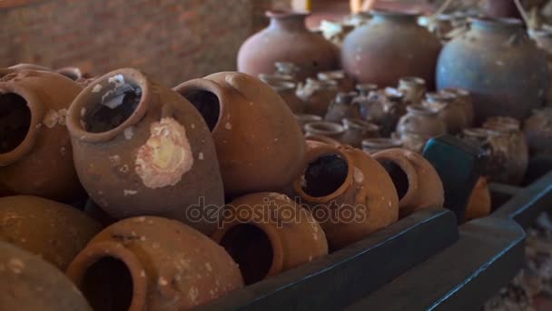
<question>Measured from the camera, is the pot mouth opening at (250, 251) farther than the clay pot with chipped rim at (143, 150)? Yes or no?</question>
<answer>yes</answer>
<question>Nearer to camera: point (132, 80), or point (421, 190)?</question>
<answer>point (132, 80)</answer>
<question>What distance separates point (186, 121) from the camera?</question>
<answer>around 1.30m</answer>
<question>What depth does the camera see point (329, 164) at?</question>
<answer>around 1.60m</answer>
<question>What's the as-the-crow-flies distance from the pot mouth opening at (250, 251) to the clay pot with chipped rim at (143, 150)?</question>
<answer>around 0.27m</answer>
<question>What's the spatial distance between point (421, 190) and point (132, 80)?</question>
<answer>around 0.57m</answer>
